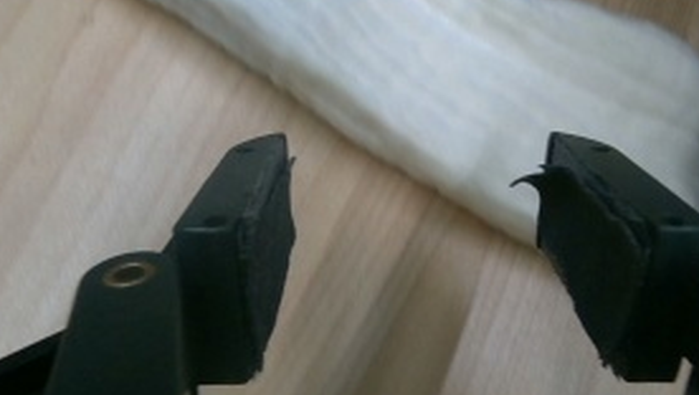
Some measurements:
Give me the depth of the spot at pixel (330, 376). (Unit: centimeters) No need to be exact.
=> around 12 cm
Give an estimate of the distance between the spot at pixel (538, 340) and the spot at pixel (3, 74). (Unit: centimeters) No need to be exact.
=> around 14 cm
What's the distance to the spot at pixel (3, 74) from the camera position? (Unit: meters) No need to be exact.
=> around 0.14 m
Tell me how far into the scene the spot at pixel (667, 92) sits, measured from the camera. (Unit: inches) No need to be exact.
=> around 5 in
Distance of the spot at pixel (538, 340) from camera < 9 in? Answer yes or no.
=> yes
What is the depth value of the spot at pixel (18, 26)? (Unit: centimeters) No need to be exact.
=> around 14 cm
